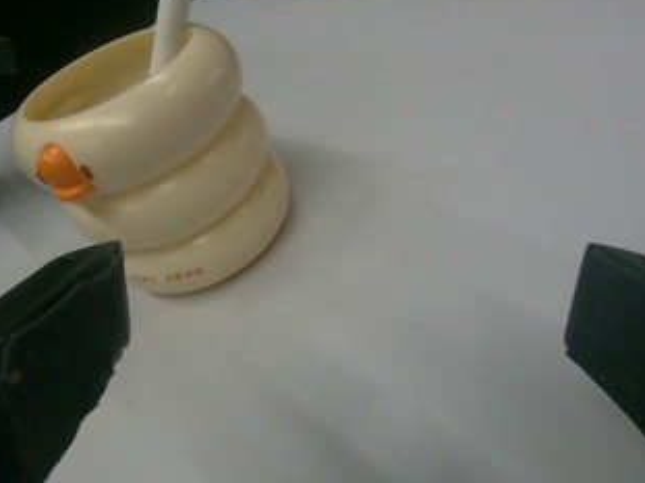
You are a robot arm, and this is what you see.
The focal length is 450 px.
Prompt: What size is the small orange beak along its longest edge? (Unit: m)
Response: About 0.020 metres.

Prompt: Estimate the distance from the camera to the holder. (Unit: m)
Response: Its depth is about 0.165 metres.

